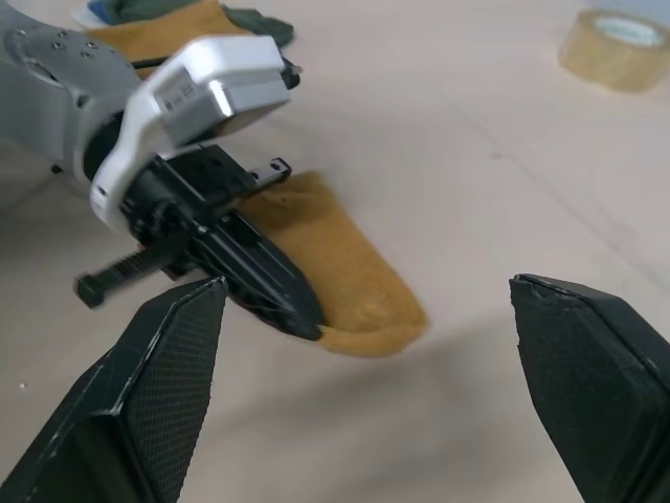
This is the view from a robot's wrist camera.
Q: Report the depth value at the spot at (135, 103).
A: Approximately 17 centimetres.
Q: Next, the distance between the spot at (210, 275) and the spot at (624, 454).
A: About 17 centimetres, straight-line.
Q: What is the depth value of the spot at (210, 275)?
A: The spot at (210, 275) sits about 19 centimetres away.
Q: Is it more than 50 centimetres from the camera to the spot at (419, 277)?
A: no
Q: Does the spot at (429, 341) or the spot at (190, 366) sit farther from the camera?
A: I'd go with the spot at (429, 341).
